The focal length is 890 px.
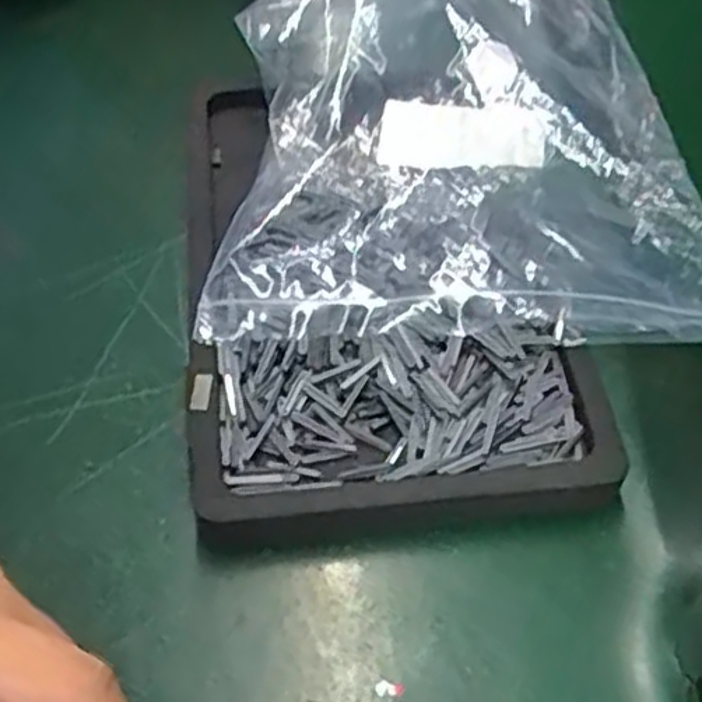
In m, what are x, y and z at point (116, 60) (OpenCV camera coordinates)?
(-0.127, -0.157, 0.500)

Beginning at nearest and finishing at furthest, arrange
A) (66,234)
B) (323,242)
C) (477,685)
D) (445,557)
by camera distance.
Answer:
1. (477,685)
2. (445,557)
3. (323,242)
4. (66,234)

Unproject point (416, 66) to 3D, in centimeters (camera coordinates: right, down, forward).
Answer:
(3.2, -13.8, 44.3)

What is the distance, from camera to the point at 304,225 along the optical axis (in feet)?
1.271

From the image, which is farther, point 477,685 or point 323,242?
point 323,242

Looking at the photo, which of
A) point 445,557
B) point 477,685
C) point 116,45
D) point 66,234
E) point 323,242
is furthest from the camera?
point 116,45

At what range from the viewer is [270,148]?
0.414 metres

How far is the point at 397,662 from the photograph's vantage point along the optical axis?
0.950 ft

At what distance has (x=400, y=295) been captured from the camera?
1.166ft

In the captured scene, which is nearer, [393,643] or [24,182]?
[393,643]

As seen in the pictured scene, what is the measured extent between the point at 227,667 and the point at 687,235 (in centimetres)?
26.4

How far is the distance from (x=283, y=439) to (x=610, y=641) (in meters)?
0.134

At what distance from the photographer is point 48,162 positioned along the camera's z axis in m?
0.443

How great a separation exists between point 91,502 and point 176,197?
0.158m

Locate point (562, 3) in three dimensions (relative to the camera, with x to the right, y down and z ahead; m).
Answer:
(0.115, -0.186, 0.488)

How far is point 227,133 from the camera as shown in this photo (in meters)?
0.432

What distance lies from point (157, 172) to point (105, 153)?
3.1 centimetres

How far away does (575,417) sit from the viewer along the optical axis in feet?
1.092

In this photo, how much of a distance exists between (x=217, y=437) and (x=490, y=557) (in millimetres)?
108

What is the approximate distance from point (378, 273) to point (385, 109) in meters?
0.114

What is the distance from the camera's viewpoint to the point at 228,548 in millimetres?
316

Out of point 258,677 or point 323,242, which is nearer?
point 258,677

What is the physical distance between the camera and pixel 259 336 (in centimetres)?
34.9
